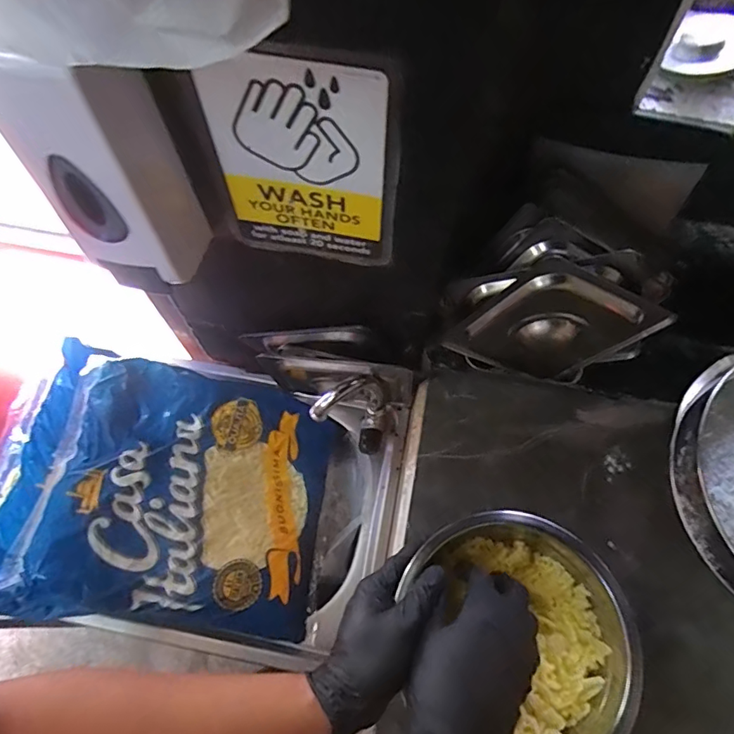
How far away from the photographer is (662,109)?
1.393 feet

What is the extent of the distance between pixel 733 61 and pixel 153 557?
2.384 feet

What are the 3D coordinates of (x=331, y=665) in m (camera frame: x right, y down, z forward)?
(-0.026, 0.224, 0.373)

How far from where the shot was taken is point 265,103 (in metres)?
0.316

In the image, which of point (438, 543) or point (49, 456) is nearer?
point (438, 543)

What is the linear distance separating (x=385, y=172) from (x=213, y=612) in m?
0.485

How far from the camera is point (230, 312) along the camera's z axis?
62.9 centimetres

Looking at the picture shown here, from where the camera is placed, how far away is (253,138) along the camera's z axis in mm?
344

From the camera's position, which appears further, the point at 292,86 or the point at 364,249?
the point at 364,249

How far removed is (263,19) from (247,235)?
23.4cm

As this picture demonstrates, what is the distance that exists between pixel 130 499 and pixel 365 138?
457mm

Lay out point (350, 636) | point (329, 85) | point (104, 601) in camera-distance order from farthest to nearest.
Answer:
point (104, 601) > point (350, 636) > point (329, 85)

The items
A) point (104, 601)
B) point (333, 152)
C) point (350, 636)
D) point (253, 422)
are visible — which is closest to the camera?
point (333, 152)

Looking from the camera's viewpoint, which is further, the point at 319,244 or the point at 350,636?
the point at 319,244

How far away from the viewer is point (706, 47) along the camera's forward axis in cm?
42.6

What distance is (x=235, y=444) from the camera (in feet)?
2.032

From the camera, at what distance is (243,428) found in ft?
2.062

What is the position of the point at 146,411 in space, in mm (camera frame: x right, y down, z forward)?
(-265, 54, 597)

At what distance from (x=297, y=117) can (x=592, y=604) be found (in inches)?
18.21

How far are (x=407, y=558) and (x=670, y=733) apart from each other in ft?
0.999

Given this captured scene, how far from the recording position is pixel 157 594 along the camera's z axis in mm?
537

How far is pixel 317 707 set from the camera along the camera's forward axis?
1.175ft

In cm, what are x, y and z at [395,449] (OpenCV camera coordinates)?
(3.8, 11.0, 66.9)
